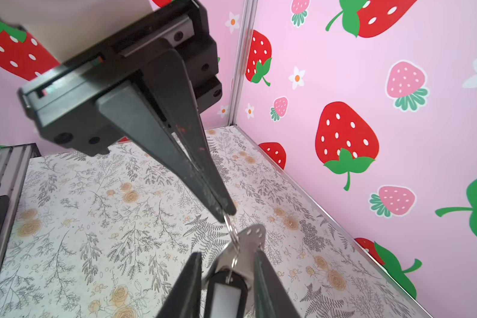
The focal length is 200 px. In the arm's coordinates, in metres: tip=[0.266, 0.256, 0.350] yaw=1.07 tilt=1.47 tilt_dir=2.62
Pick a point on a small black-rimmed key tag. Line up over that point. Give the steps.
Small black-rimmed key tag: pixel (225, 302)
Going straight down, the gripper lands at: (224, 264)
Error right in the picture ≈ 0.000 m
Error up in the picture ≈ -0.016 m
Picture right, in the arm's axes = (cos(yaw), sin(yaw)) = (cos(1.07), sin(1.07)) = (0.480, 0.877)
Picture up, in the arm's axes = (-sin(yaw), cos(yaw)) = (-0.877, 0.480)
Move = error right * picture right + error up * picture up = 0.000 * (0.480, 0.877) + (-0.016) * (-0.877, 0.480) = (0.014, -0.008) m
Target = tip + move = (0.266, 0.256) + (0.014, -0.008) = (0.280, 0.248) m
Length of the move = sqrt(0.014^2 + (-0.008)^2) = 0.016 m
Lined up before moving (within 0.02 m)? 0.016 < 0.02, so yes
